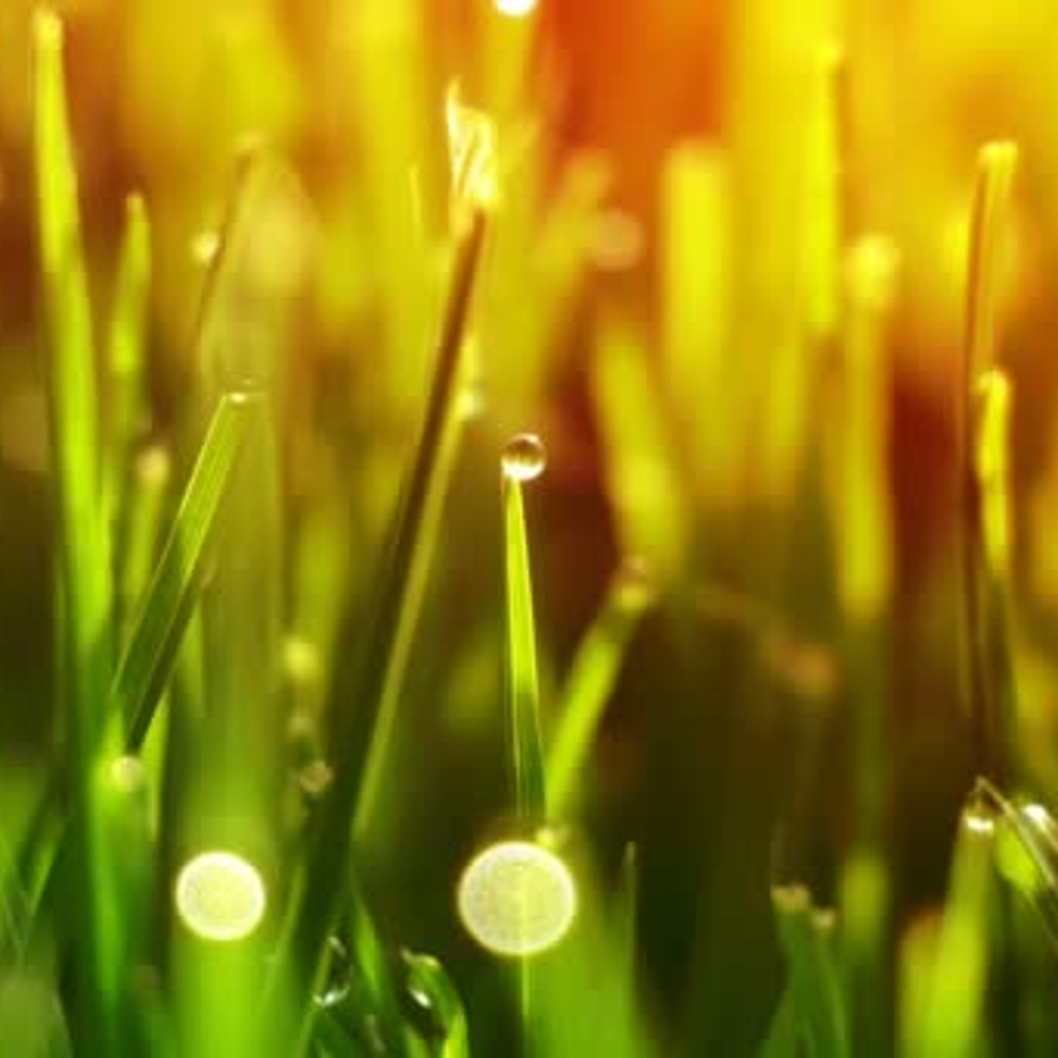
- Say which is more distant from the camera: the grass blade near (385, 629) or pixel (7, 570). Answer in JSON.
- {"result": "pixel (7, 570)"}
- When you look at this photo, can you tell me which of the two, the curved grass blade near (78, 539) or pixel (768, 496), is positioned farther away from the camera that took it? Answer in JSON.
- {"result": "pixel (768, 496)"}
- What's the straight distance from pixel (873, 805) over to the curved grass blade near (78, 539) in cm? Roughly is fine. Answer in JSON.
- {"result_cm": 5}
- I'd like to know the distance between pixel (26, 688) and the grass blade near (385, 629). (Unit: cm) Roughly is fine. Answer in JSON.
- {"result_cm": 8}
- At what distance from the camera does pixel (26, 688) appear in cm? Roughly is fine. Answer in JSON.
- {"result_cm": 27}
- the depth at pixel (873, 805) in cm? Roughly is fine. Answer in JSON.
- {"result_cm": 24}
